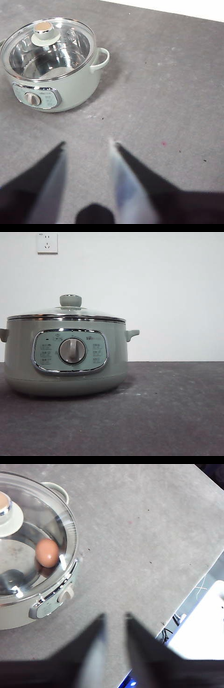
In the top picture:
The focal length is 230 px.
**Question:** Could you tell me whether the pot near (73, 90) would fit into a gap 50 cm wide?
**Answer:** Yep.

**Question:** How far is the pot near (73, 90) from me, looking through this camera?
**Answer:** ~52.7 cm.

